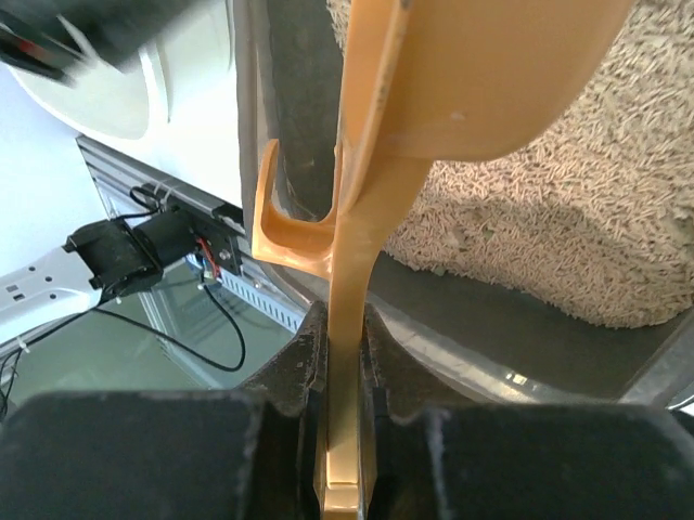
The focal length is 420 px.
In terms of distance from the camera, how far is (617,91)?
0.590 feet

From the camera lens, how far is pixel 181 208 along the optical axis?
546 millimetres

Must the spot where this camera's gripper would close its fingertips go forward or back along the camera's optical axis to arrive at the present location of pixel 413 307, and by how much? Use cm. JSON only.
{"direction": "forward", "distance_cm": 13.0}

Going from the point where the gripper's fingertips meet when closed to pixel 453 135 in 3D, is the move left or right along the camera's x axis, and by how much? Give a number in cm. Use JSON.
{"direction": "right", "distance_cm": 2.1}

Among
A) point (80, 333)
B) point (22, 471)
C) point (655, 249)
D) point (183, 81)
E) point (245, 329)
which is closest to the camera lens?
point (22, 471)

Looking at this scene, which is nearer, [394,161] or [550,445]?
[550,445]

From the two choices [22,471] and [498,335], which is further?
[498,335]

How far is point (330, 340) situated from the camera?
108 millimetres

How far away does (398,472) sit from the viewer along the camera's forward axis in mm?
52

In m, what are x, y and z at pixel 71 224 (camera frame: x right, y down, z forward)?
(-0.497, -0.062, 0.746)

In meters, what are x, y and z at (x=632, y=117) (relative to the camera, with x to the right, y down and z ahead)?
(0.121, -0.061, 0.180)

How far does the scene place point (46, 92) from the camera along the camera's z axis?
44.8 cm

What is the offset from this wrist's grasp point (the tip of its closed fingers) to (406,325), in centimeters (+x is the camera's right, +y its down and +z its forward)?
(3.7, 2.5, 12.1)

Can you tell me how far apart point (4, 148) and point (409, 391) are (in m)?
0.786

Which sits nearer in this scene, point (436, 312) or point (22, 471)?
point (22, 471)

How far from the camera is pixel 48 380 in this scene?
0.817 metres

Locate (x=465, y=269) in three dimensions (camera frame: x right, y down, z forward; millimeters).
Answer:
(78, 6, 287)

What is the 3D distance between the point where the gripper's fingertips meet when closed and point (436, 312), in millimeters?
139

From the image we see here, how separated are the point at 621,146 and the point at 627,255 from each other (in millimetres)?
55

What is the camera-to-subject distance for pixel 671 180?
17.6 centimetres

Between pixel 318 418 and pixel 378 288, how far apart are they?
0.211m

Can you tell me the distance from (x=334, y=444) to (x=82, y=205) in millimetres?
806

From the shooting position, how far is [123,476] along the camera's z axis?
1.19 inches

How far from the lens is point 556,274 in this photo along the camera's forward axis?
0.796ft

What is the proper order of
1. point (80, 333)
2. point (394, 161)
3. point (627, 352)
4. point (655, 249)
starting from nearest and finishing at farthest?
1. point (394, 161)
2. point (655, 249)
3. point (627, 352)
4. point (80, 333)

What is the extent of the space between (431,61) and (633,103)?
156 millimetres

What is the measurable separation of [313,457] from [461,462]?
5.3 cm
